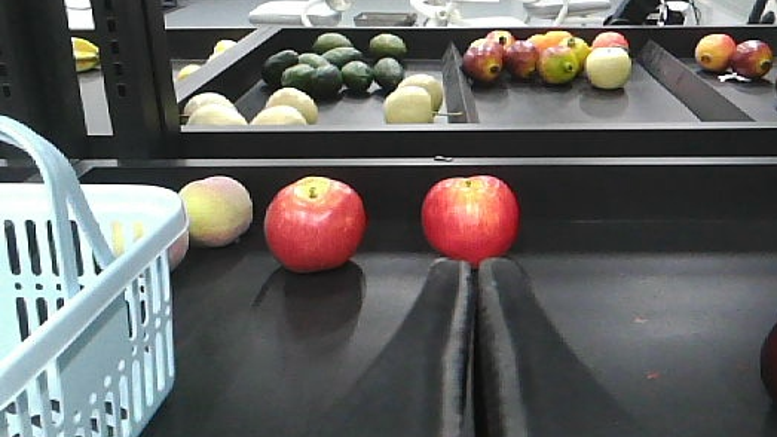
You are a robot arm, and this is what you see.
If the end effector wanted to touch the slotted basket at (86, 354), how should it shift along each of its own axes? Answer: Left: 22.3 cm, down: 20.4 cm, forward: 25.8 cm.
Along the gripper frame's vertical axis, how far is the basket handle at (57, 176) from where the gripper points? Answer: Down: 9.0 cm.
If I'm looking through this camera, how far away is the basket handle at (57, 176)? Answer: About 39.0 cm.
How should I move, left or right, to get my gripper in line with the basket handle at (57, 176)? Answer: Left.
